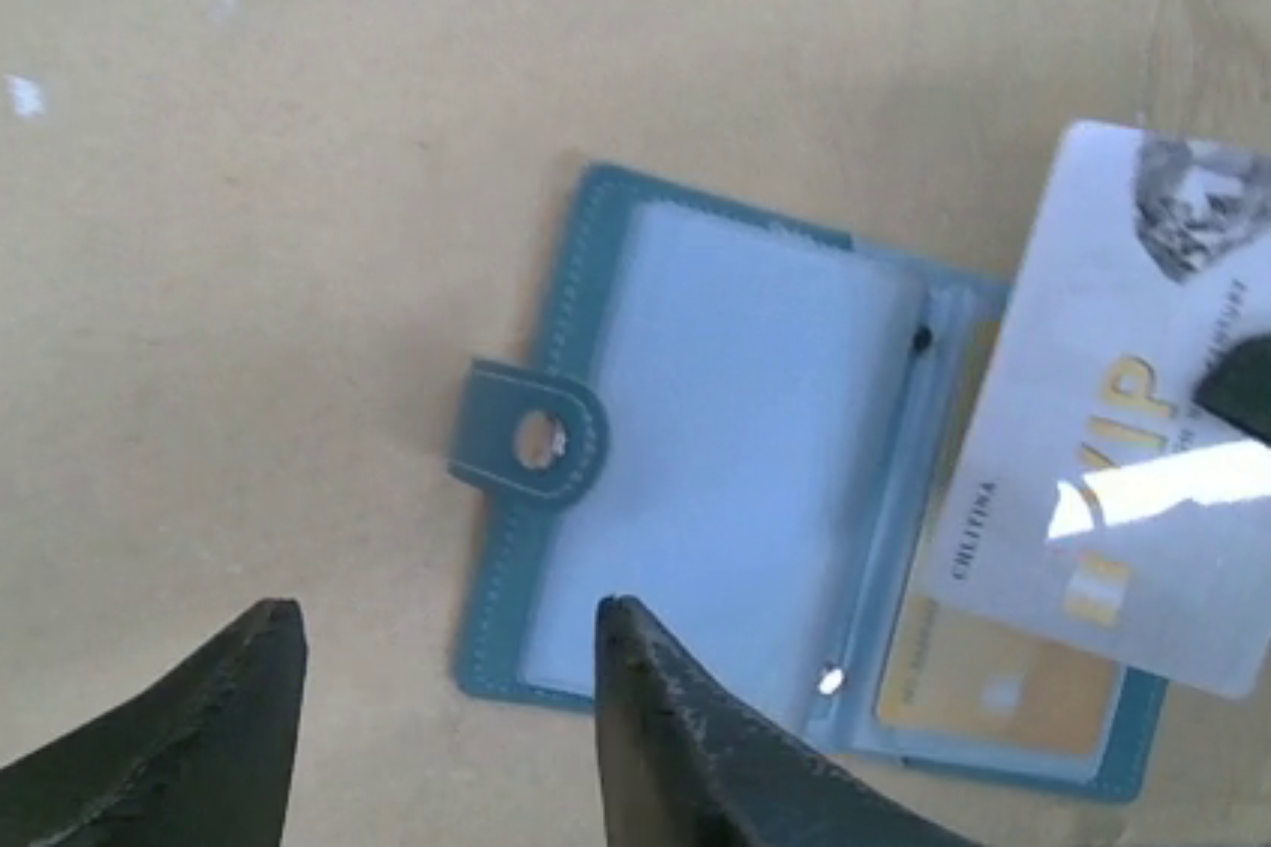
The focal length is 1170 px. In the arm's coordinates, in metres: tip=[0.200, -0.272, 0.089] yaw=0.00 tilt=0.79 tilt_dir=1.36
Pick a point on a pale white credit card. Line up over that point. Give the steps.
Pale white credit card: at (1119, 524)
Where the gripper would land: (382, 534)
Error right in the image ≈ 0.116 m
Error up in the image ≈ 0.006 m
Image right, in the arm's axes = (cos(yaw), sin(yaw)) = (cos(0.00), sin(0.00)) = (1.000, 0.000)
Image up, in the arm's axes = (-sin(yaw), cos(yaw)) = (0.000, 1.000)
Move = error right × image right + error up × image up = 0.116 × (1.000, 0.000) + 0.006 × (0.000, 1.000) = (0.116, 0.006) m
Goal = tip + move = (0.200, -0.272) + (0.116, 0.006) = (0.316, -0.266) m
Length of the move = √(0.116² + 0.006²) = 0.116 m
Lined up to begin with (within 0.02 m)? 0.116 ≥ 0.02, so no
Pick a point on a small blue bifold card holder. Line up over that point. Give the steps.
Small blue bifold card holder: at (725, 431)
Where the gripper would land: (382, 534)
Error right in the image ≈ 0.065 m
Error up in the image ≈ 0.019 m
Image right, in the arm's axes = (cos(yaw), sin(yaw)) = (cos(0.00), sin(0.00)) = (1.000, 0.000)
Image up, in the arm's axes = (-sin(yaw), cos(yaw)) = (0.000, 1.000)
Move = error right × image right + error up × image up = 0.065 × (1.000, 0.000) + 0.019 × (0.000, 1.000) = (0.065, 0.019) m
Goal = tip + move = (0.200, -0.272) + (0.065, 0.019) = (0.265, -0.253) m
Length of the move = √(0.065² + 0.019²) = 0.068 m
Lined up to begin with (within 0.02 m)? 0.068 ≥ 0.02, so no
